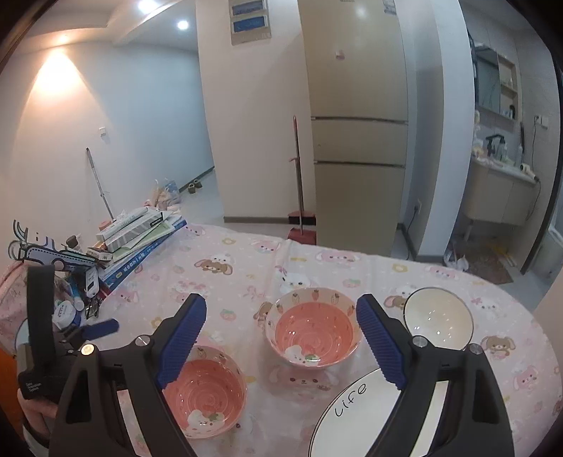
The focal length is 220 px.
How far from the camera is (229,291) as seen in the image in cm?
35.8

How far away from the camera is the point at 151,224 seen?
480 mm

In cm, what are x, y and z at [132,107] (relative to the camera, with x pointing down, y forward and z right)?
(-132.2, 166.8, -159.4)

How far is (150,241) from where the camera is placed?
44.1 centimetres

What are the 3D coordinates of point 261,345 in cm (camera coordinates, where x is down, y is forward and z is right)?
(15.6, 26.0, -2.7)

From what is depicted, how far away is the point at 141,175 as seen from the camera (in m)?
2.06

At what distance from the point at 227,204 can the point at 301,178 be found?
0.78m

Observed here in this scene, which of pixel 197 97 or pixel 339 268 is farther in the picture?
pixel 197 97

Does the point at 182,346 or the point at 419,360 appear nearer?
the point at 419,360

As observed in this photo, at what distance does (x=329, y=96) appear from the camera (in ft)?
2.87

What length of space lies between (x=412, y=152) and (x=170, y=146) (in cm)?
266.3

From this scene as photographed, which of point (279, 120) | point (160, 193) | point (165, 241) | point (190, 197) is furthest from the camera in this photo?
point (190, 197)

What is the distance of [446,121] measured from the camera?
2.657 feet

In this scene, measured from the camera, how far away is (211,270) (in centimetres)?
40.7

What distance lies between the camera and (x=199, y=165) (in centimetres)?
311.7

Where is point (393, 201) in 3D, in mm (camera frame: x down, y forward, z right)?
(-152, 1067, 606)

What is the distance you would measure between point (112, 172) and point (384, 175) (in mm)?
2328

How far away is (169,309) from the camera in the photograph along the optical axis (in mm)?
322

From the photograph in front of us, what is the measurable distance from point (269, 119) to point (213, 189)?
5.337 ft

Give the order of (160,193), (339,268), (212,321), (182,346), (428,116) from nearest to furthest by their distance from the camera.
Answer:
(182,346) → (212,321) → (339,268) → (428,116) → (160,193)

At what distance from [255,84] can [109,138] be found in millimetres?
1536

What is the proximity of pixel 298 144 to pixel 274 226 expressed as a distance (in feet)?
2.46

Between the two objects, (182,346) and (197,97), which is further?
(197,97)
